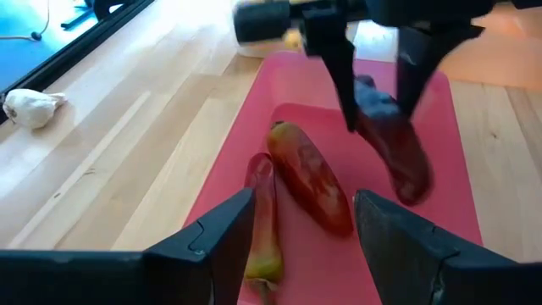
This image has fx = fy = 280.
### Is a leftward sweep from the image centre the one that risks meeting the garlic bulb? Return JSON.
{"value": "yes"}

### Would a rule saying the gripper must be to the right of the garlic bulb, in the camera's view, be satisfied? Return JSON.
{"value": "yes"}

